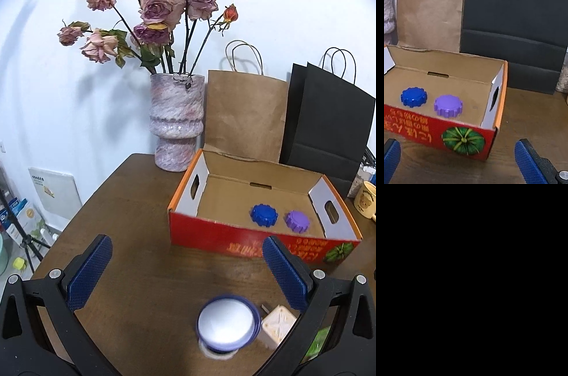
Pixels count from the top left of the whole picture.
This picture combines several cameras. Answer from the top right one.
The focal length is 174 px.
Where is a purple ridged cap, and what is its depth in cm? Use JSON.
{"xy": [448, 106], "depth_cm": 30.9}
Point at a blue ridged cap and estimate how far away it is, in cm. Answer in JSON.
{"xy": [413, 97], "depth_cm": 32.8}
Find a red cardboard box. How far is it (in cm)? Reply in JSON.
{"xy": [393, 113], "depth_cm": 22.9}
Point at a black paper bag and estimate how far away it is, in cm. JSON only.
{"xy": [520, 14], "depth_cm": 32.8}
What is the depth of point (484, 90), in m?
0.39
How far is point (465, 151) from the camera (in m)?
0.23
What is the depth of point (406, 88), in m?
0.38
